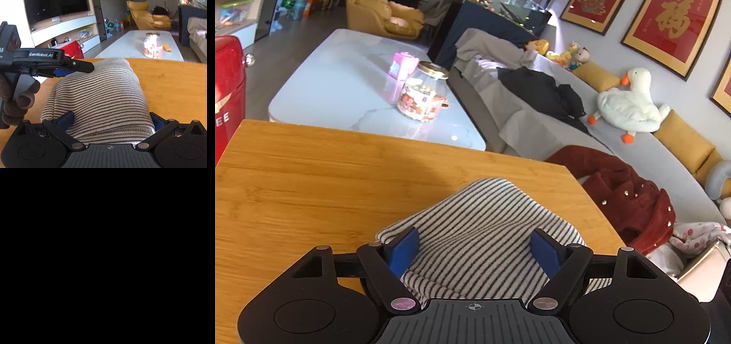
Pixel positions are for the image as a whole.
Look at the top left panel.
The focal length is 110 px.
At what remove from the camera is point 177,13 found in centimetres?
309.1

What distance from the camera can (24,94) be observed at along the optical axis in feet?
0.43

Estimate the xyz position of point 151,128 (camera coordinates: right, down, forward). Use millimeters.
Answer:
(44, 41, 91)

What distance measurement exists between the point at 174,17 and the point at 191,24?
284.9cm

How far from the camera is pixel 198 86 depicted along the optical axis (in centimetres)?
19.4

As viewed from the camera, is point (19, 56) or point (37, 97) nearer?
point (19, 56)

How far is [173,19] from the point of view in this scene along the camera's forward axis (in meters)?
3.18

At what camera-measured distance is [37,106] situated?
257 mm

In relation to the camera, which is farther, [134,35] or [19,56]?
[134,35]

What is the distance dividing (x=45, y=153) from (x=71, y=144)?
0.02 m

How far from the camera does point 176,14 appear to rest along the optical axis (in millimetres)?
3165

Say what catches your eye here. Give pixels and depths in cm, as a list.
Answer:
- television (55,1): 141.6 cm

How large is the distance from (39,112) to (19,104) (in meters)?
0.12

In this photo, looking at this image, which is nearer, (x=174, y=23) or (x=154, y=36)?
(x=154, y=36)

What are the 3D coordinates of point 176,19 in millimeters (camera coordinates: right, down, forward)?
(2610, -2387, 2928)

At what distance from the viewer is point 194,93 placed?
0.597ft

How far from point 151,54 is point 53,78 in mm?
520

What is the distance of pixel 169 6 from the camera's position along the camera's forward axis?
12.118 feet
